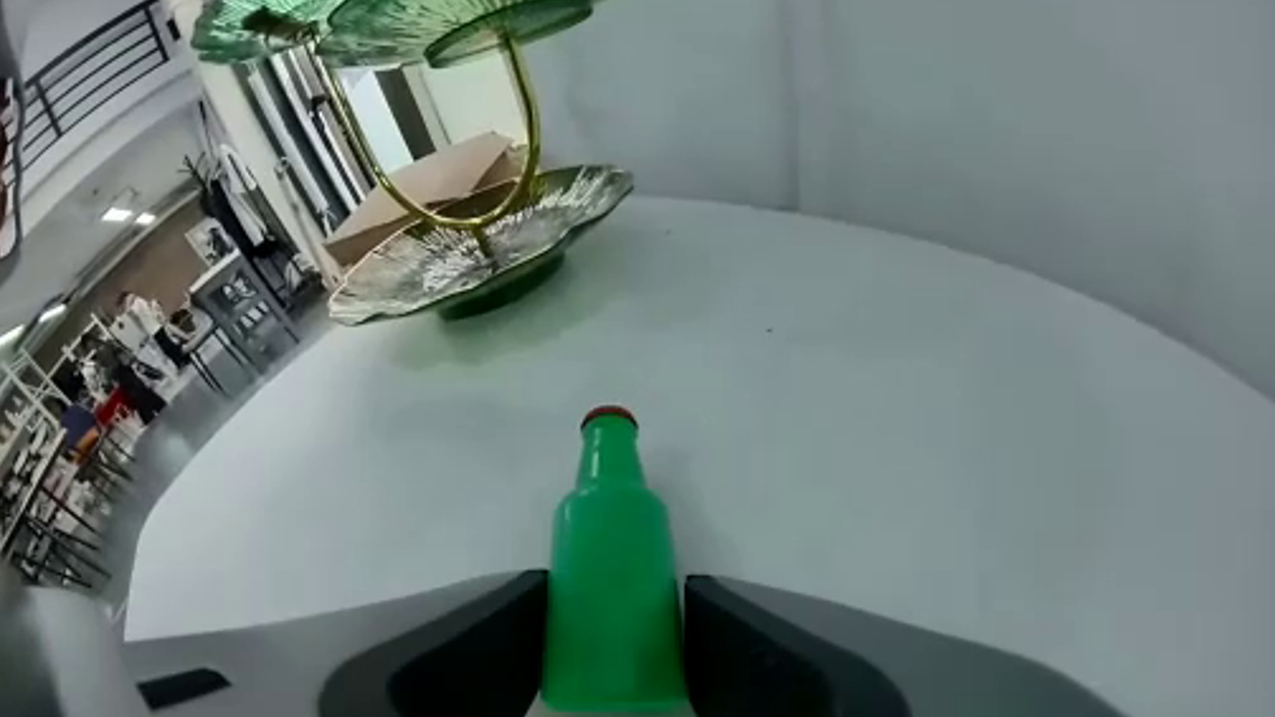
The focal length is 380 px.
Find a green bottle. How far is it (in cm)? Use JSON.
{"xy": [614, 586], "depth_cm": 9.1}
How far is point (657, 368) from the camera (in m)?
0.192
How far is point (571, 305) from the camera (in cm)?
24.8
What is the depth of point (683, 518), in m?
0.138
